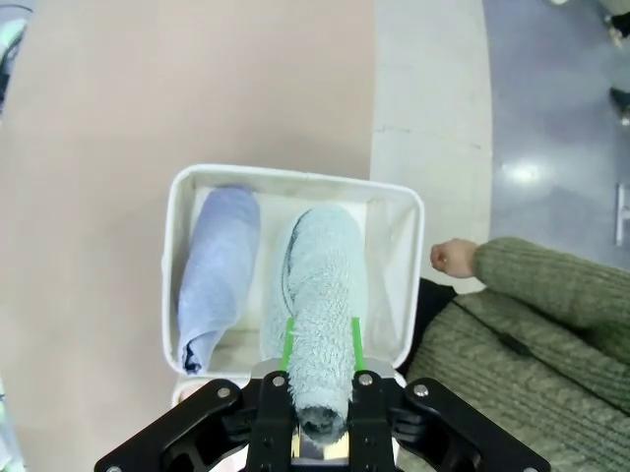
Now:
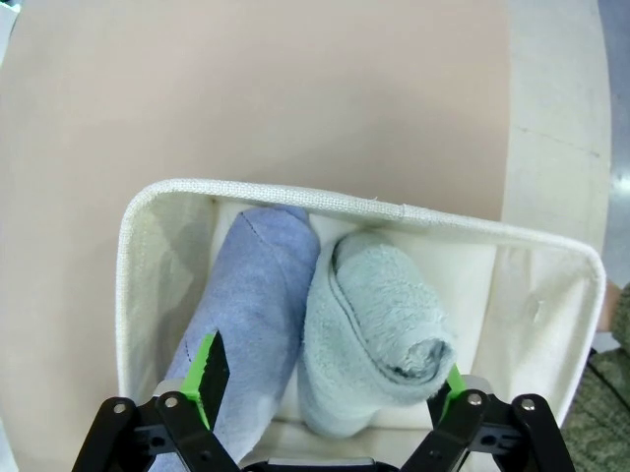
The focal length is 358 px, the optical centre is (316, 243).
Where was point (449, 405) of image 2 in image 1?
on the gripper
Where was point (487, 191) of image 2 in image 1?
[360, 172]
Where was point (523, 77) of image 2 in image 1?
[409, 85]
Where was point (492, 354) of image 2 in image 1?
[373, 269]
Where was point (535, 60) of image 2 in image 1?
[420, 70]
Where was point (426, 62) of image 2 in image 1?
[320, 95]
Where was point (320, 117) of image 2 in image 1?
[256, 133]
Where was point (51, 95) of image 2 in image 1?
[61, 114]
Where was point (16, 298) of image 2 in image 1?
[29, 273]
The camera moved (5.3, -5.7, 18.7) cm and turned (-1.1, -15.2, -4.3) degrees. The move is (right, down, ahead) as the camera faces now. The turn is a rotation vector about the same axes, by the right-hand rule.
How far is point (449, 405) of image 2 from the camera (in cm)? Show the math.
Same point in image 1: it moves with the camera, so can't triangulate
Estimated depth ≈ 9.0 cm
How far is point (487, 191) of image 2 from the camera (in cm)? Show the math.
Same point in image 1: (360, 172)
Lens distortion: too large to triangulate
Estimated depth ≈ 29.9 cm
